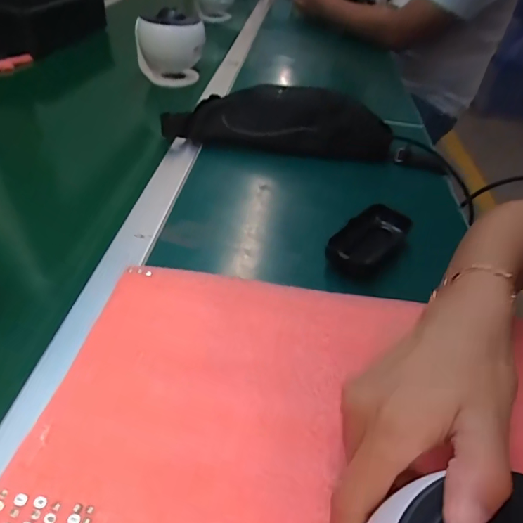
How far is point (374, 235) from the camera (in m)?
0.42
